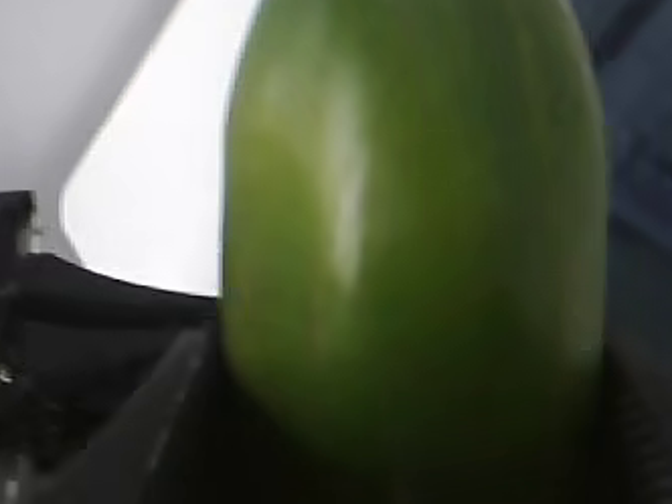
Compared to point (668, 37), how much farther from the lens is point (11, 31)? Tell me briefly.
41.2 cm behind.

Compared to the cucumber seen at (411, 203), how much farther from the lens is point (162, 61)? Tell me briefly.
66.0 cm behind.

Compared to point (256, 300), how much farther from the lens is point (666, 160)? Tell me briefly.
16.9 cm behind.

From the viewpoint of this shot, is point (480, 312) under 10 cm away? Reply YES or NO.
YES.

Compute the depth of point (334, 181) in camera coordinates. Tell me briefly.
About 8.5 cm.

Between the cucumber seen at (411, 203) and point (666, 160), how far is it? Answer in a sentence.
The distance is about 20.0 cm.

